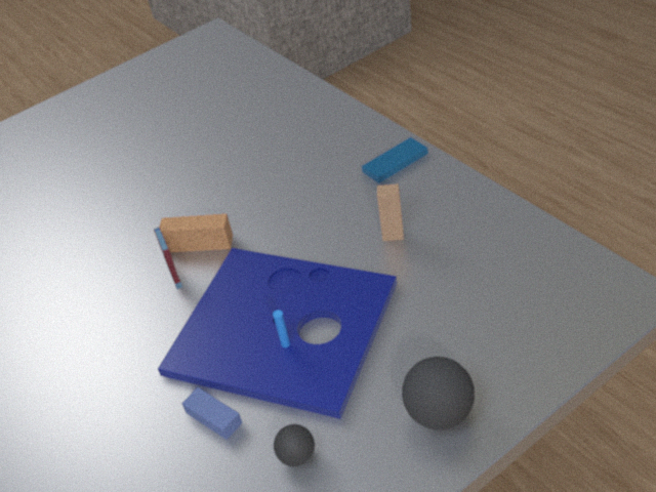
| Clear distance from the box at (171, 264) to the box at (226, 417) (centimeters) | 16.8 |
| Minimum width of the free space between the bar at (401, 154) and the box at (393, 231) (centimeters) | 9.3 |
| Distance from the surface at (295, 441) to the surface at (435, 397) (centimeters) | 13.6 |
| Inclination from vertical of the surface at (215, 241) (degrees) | 0 |
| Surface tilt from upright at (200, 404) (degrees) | 90 |
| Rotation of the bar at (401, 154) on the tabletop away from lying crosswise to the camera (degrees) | 37 |
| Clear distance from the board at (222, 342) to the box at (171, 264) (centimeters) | 3.8 |
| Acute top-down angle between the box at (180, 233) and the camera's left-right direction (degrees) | 3 |
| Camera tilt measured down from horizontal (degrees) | 43 |
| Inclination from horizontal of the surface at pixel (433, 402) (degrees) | 51 |
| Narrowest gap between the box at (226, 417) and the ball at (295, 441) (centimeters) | 5.2 |
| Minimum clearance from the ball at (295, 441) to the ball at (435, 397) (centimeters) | 9.1 |
